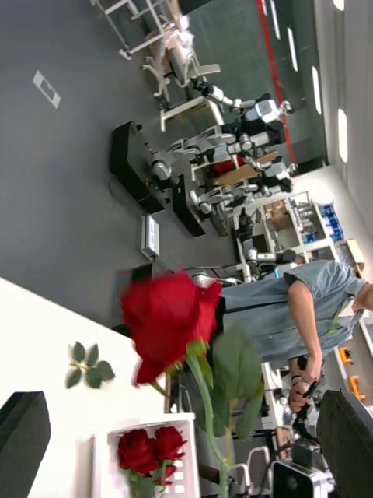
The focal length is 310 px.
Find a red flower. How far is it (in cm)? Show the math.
Position in the image: (137, 450)
Edges: (118, 454), (154, 449)
Size in the image = sqrt((154 - 118)^2 + (454 - 449)^2) = 36 px
Physical size ≈ 7.8 cm
Distance = focal length * physical size / size in the image = 310 * 7.8 / 36 = 67.2 cm
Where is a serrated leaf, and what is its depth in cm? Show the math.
Position in the image: (73, 377)
Edges: (66, 385), (80, 371)
Size in the image = sqrt((80 - 66)^2 + (385 - 371)^2) = 20 px
Physical size ≈ 3.7 cm
Distance = focal length * physical size / size in the image = 310 * 3.7 / 20 = 57.4 cm
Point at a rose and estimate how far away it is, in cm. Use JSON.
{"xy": [167, 443], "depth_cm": 66.4}
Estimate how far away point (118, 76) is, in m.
3.415
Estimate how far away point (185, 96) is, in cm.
520.1
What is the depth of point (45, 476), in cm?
49.7
